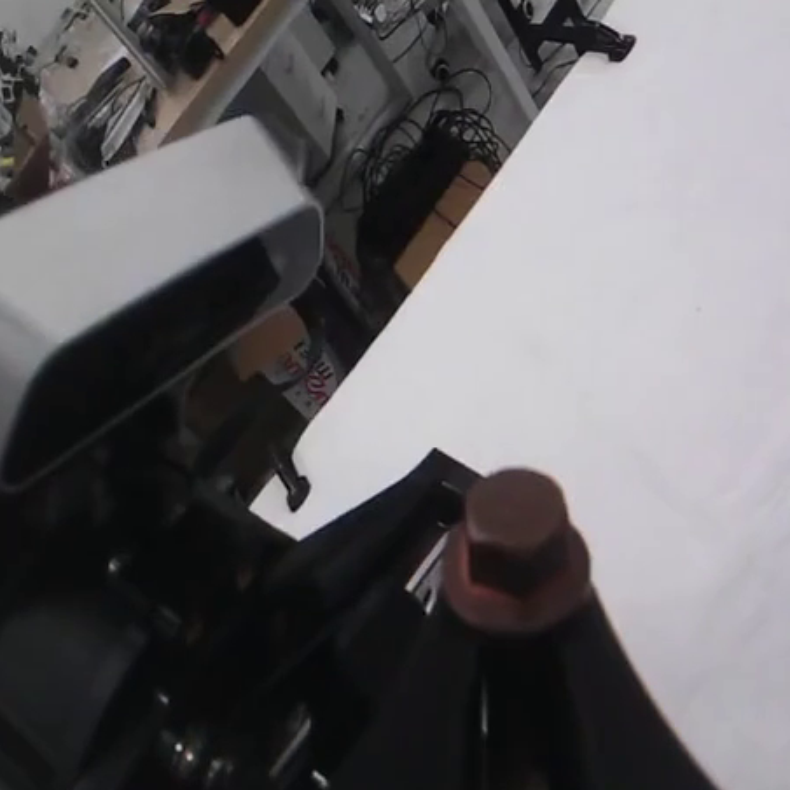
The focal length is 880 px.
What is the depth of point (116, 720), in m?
0.145
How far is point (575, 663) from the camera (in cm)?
10.0
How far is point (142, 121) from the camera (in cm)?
130.5
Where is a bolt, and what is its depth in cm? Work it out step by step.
Location: (518, 528)
Opposite edges: (518, 471), (518, 596)
Size in the image = 596 - 471 = 125 px
Real size ~ 1.5 cm
Depth = focal length * real size / size in the image = 880 * 1.5 / 125 = 10.6 cm
